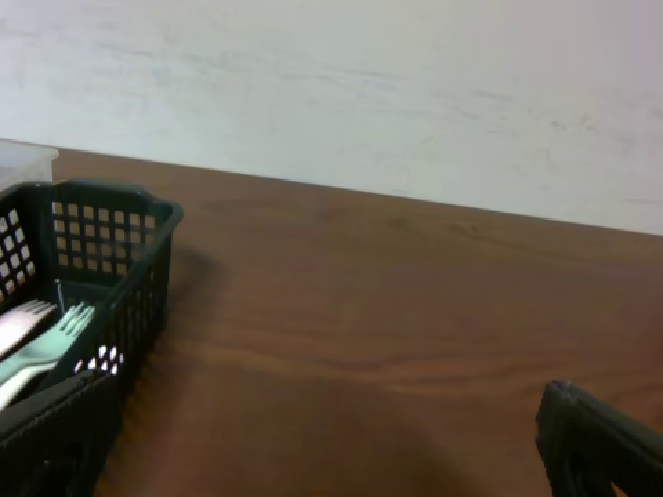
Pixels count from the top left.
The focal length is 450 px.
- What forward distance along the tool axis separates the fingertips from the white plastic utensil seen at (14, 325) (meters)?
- ~0.185 meters
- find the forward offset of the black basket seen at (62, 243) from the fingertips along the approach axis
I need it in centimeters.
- ~25.2 centimeters
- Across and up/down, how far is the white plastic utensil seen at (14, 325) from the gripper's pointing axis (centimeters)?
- 21.7 centimeters left; 10.7 centimeters down
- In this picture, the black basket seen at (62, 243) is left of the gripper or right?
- left
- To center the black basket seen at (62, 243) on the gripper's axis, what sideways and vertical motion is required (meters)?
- 0.211 meters left; 0.075 meters down
